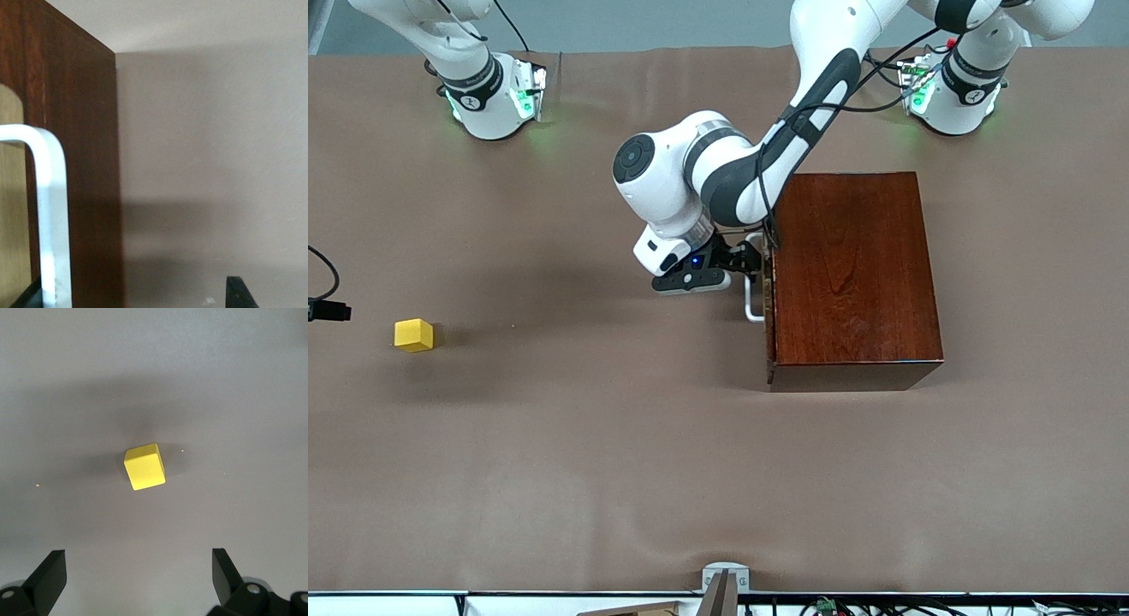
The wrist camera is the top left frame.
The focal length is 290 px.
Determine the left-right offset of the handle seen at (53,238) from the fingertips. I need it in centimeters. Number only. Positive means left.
3.5

